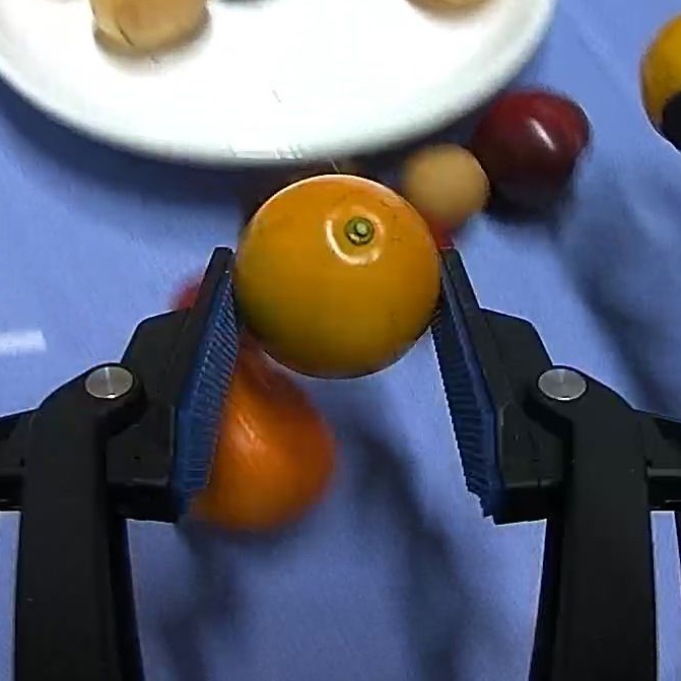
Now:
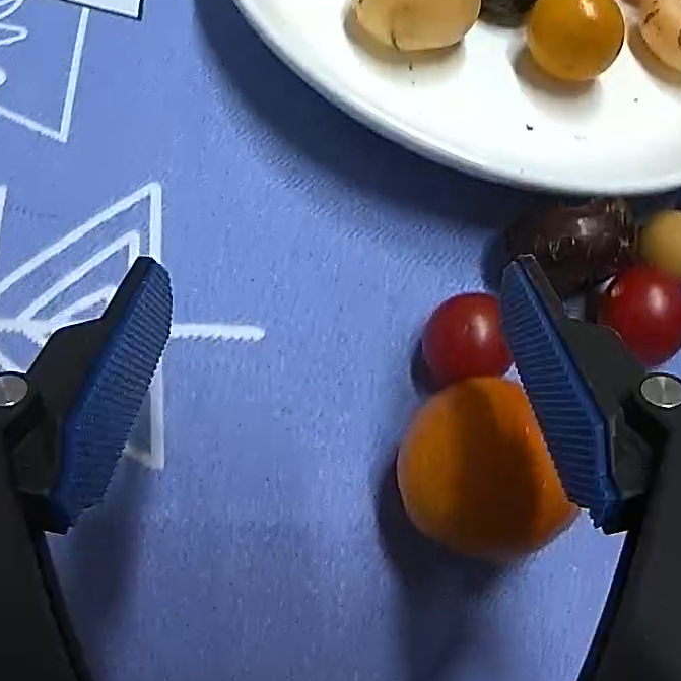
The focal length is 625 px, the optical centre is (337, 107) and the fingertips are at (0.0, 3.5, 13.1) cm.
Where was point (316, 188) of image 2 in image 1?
[77, 195]
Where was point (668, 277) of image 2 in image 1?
[436, 221]
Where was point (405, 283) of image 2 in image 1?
[163, 270]
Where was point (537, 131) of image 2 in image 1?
[284, 96]
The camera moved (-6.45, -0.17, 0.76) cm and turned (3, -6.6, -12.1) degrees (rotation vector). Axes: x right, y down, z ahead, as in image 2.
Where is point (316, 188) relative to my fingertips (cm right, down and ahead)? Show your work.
In image 1: (77, 195)
Lens distortion: too large to triangulate
Depth by eye ≈ 20.0 cm
Right of the camera = (x - centre x) · depth / focal length = (316 - 337) · 20.0 / 625 = -0.7 cm
Down from the camera = (y - centre y) · depth / focal length = (188 - 107) · 20.0 / 625 = 2.6 cm
From the fingertips = (right, down, depth) - fingertips = (-0.7, 2.6, 20.0) - (0.0, 3.5, 13.1) = (-0.7, -0.9, 6.9) cm
Between the fingers? no
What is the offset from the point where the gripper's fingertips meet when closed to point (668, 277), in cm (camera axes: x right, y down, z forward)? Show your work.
In image 1: (436, 221)
Lens distortion: too large to triangulate
Depth by eye ≈ 16.4 cm
Right of the camera ≈ 9.9 cm
Down from the camera ≈ 5.1 cm
From the fingertips = (right, down, depth) - fingertips = (9.9, 5.1, 16.4) - (0.0, 3.5, 13.1) = (9.9, 1.6, 3.3) cm
Between the fingers? no
